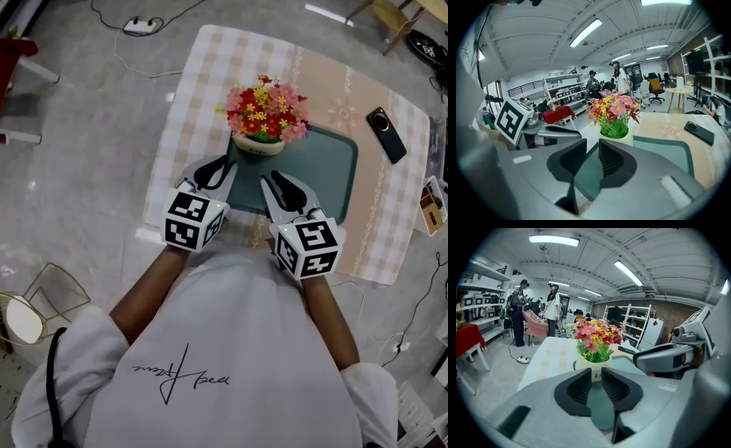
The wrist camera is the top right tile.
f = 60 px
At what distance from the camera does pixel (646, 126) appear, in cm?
26.5 cm
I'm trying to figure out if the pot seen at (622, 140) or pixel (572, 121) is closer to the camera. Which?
the pot seen at (622, 140)
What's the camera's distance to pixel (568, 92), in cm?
278.0 cm
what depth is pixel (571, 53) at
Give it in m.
2.524 m
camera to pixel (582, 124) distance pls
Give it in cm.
214.4 cm
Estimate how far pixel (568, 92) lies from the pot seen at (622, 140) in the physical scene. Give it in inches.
117.5 in
